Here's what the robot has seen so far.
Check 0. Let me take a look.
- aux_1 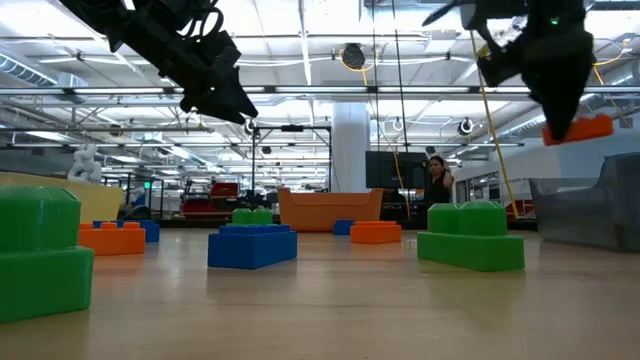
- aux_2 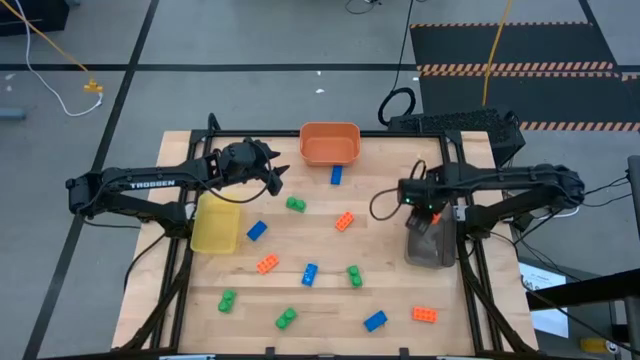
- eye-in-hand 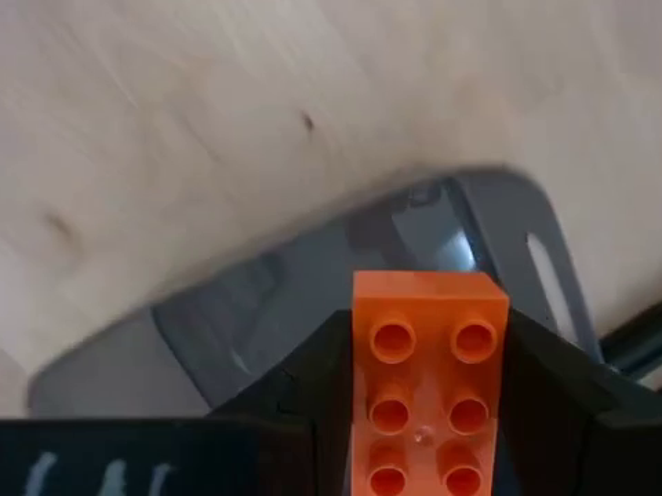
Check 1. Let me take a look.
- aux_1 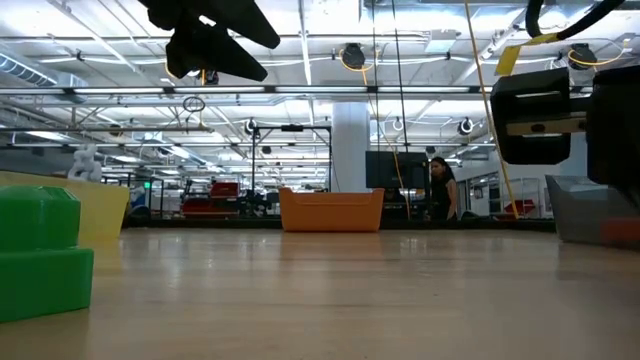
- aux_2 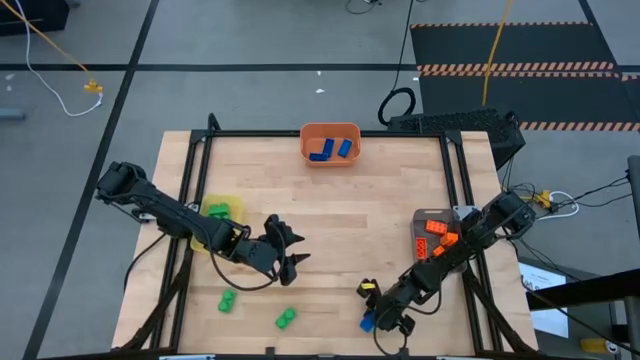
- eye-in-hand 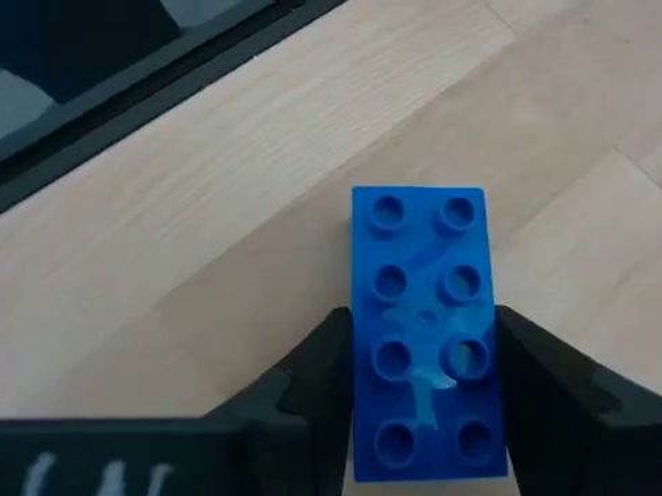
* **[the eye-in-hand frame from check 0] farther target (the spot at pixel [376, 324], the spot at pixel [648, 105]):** the spot at pixel [648, 105]
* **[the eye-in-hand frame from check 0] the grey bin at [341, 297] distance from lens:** 22.7 cm
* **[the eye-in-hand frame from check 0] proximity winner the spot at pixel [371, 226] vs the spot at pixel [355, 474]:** the spot at pixel [355, 474]
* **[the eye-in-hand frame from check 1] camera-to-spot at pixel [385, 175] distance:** 12.9 cm
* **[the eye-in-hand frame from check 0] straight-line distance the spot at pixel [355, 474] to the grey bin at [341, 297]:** 13.7 cm
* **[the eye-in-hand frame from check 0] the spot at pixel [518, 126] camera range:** 20.5 cm
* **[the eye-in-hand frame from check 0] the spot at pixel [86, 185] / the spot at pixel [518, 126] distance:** 20.3 cm
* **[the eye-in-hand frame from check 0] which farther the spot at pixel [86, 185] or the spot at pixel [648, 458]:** the spot at pixel [86, 185]
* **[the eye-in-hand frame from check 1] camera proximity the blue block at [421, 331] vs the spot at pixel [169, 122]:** the blue block at [421, 331]
